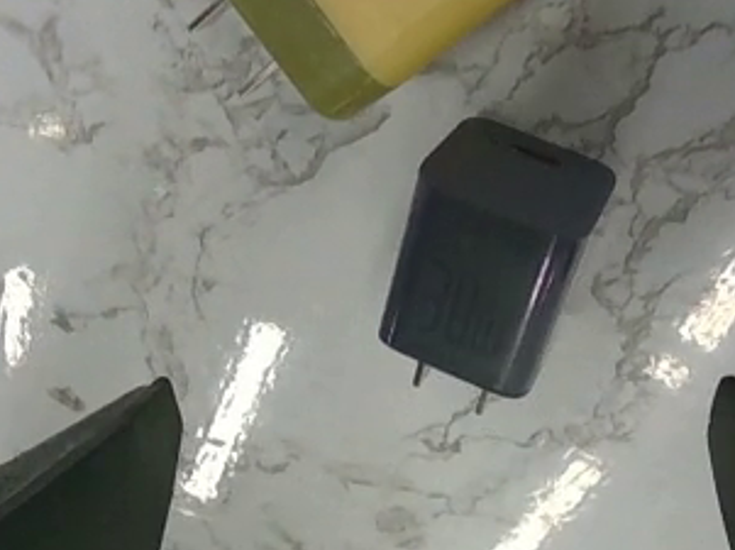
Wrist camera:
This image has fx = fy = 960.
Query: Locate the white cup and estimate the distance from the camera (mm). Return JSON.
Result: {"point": null, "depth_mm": null}
